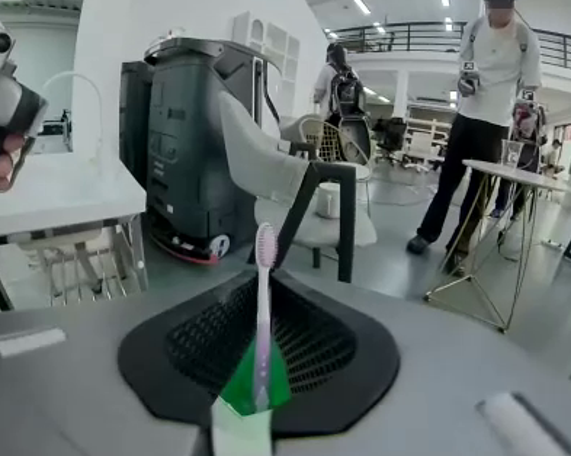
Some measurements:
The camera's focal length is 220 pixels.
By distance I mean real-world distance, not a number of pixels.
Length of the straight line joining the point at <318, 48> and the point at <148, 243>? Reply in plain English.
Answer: About 3846mm apart.
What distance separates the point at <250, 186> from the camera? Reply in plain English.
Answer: Somewhere near 556mm.
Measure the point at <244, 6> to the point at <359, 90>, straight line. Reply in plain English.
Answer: Approximately 1760mm.
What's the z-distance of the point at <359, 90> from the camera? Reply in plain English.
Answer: The depth is 1555mm.
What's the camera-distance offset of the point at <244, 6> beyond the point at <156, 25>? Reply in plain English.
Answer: 512mm behind.
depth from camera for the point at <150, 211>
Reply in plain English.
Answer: Looks like 1076mm.
